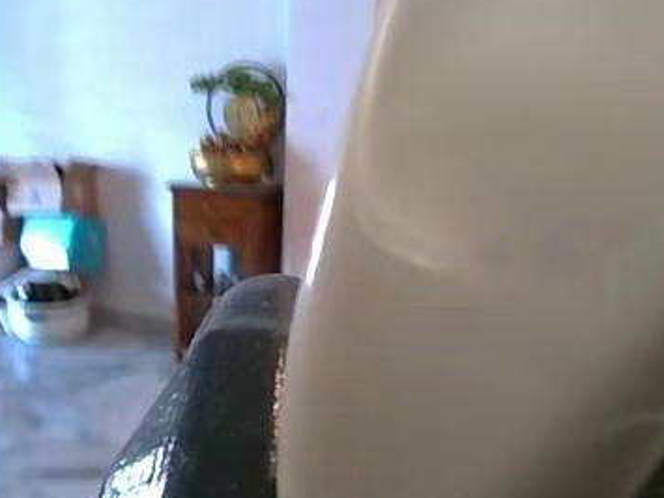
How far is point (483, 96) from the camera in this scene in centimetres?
5.6

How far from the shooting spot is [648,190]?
55 mm

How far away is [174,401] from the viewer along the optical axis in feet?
0.20

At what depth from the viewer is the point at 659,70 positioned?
54 millimetres

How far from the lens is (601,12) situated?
0.05 m

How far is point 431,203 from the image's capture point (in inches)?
2.28

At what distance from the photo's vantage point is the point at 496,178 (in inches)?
2.22

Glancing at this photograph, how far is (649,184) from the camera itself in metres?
0.06

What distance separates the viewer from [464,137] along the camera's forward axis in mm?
57
